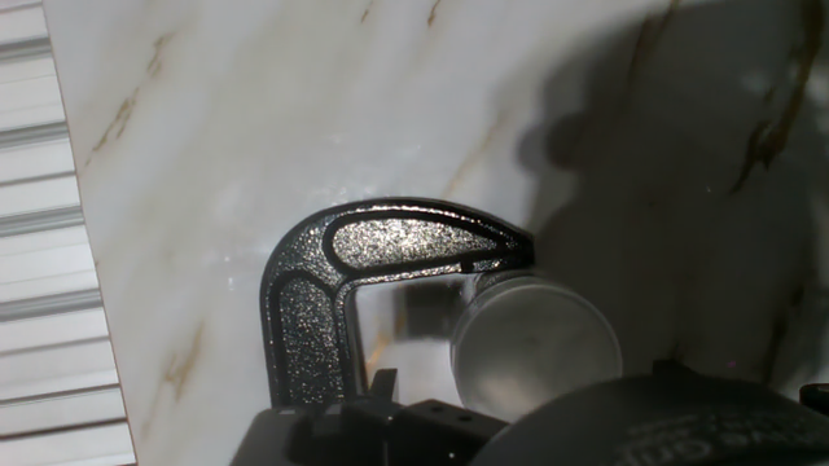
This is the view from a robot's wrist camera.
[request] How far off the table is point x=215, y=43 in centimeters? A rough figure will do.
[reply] It's 0 centimetres up.
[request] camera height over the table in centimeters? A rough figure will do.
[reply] The camera is at 30 centimetres.
